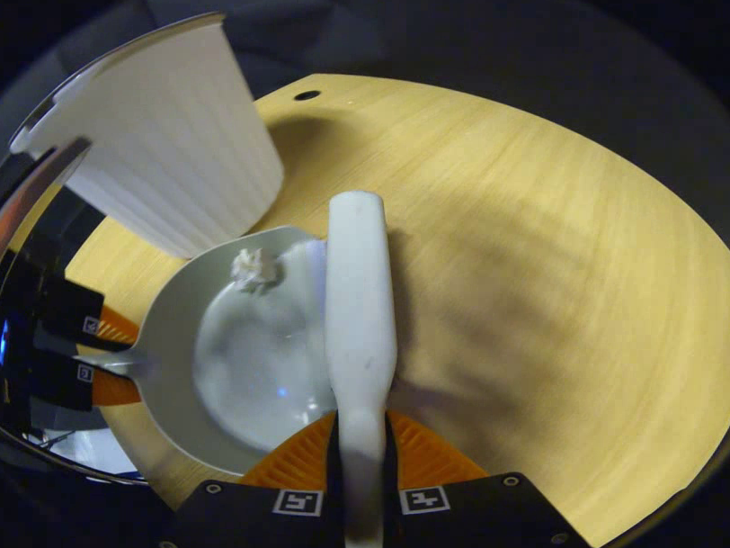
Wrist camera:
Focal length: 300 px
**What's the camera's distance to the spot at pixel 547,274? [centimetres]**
Approx. 18.3 cm.

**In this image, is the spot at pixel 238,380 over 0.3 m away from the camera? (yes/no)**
No.

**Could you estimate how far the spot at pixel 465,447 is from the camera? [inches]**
Approx. 5.5 in.

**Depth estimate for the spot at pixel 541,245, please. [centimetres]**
Approx. 19.6 cm.

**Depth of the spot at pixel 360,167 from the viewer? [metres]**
Approx. 0.282 m.

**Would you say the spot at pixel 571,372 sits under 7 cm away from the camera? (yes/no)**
No.

